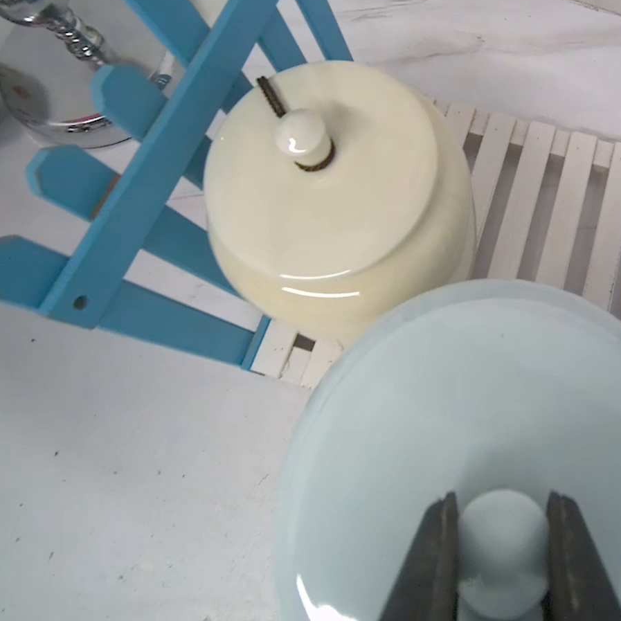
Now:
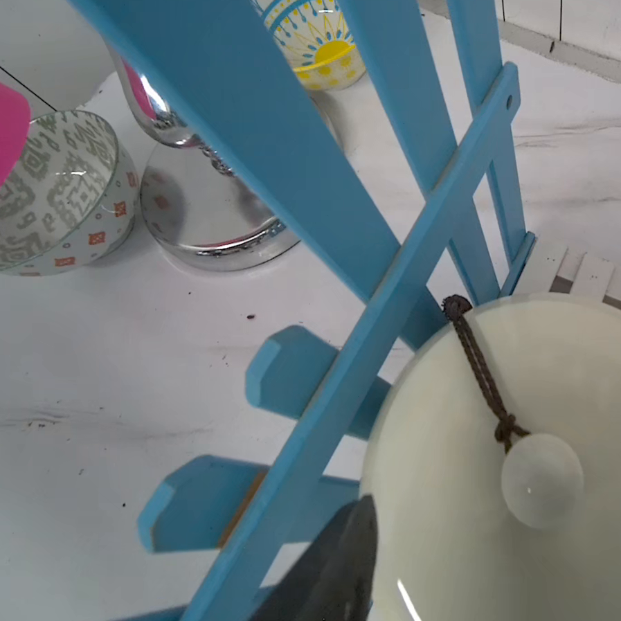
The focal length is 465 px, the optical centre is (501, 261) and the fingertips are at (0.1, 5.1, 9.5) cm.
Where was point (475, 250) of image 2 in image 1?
[291, 56]
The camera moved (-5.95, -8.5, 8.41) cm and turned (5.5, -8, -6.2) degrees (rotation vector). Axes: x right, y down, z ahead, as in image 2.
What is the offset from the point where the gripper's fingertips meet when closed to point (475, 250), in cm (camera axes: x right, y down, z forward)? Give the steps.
Match in image 1: (291, 56)
Lens distortion: small, but non-square pixels can throw off triangulation
Depth: about 19.7 cm
Right of the camera = (x - centre x) * depth / focal length = (475 - 501) * 19.7 / 465 = -1.1 cm
Down from the camera = (y - centre y) * depth / focal length = (250 - 261) * 19.7 / 465 = -0.5 cm
Offset = (right, down, depth) - fingertips = (-1.1, -0.5, 19.7) - (0.1, 5.1, 9.5) = (-1.2, -5.6, 10.2) cm
Between the fingers? no
